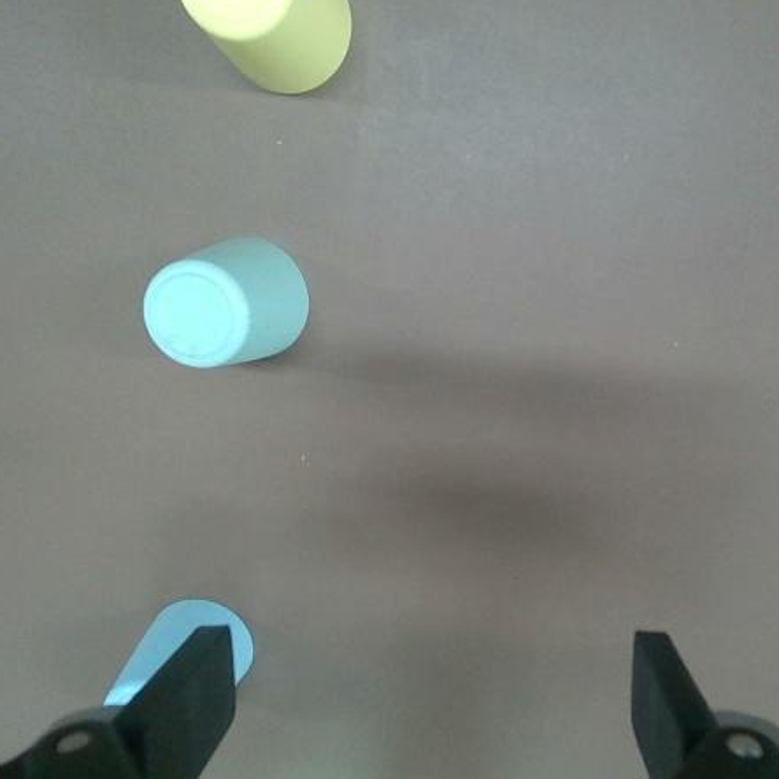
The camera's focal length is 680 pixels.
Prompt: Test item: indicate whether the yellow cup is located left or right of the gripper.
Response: left

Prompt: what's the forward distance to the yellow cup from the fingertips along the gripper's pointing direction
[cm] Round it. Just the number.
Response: 19

